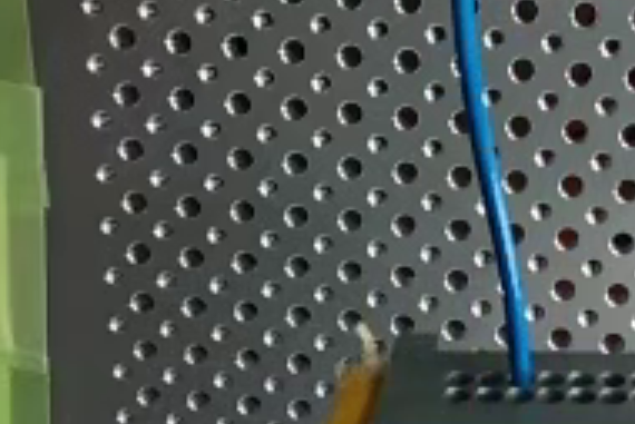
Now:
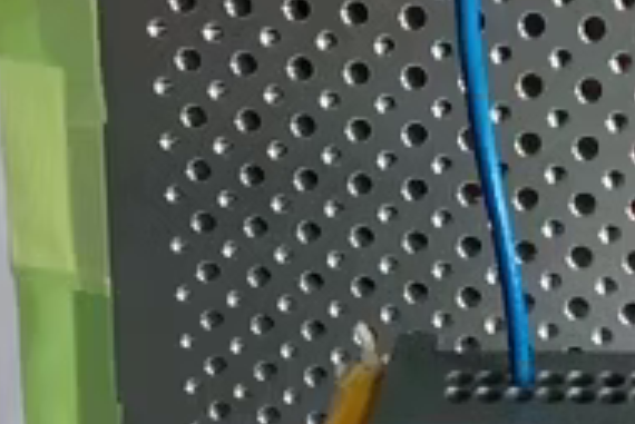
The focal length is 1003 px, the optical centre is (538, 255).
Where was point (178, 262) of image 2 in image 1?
[116, 340]
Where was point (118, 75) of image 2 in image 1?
[61, 161]
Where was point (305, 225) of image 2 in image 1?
[243, 305]
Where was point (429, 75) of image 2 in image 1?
[364, 166]
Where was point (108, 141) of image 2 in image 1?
[49, 225]
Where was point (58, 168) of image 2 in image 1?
out of view
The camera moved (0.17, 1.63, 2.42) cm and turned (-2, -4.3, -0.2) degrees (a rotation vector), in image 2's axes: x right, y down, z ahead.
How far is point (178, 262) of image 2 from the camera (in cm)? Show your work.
Match in image 1: (116, 340)
Lens distortion: small
With the camera's turn undone = (116, 340) rotated by (2, 4.3, 0.2) degrees = (203, 302)
Disparity in y = 302 - 262 = 40 px
Pixels from centre = 302 - 255 = 47 px
Depth = (focal length · move down - pixels from centre · move ahead) / disparity = (1003 · 1.63 - 47 · 2.42) / 40 = (1634.89 - 113.74) / 40 = 1521.15 / 40 = 38.0 cm
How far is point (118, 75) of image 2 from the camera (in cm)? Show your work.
Match in image 1: (61, 161)
Lens distortion: small
With the camera's turn undone = (61, 161) rotated by (2, 4.3, 0.2) degrees = (149, 128)
Disparity in y = 128 - 75 = 53 px
Pixels from centre = 128 - 255 = -127 px
Depth = (focal length · move down - pixels from centre · move ahead) / disparity = (1003 · 1.63 - (-127) · 2.42) / 53 = (1634.89 - (-307.34)) / 53 = 1942.23 / 53 = 36.6 cm
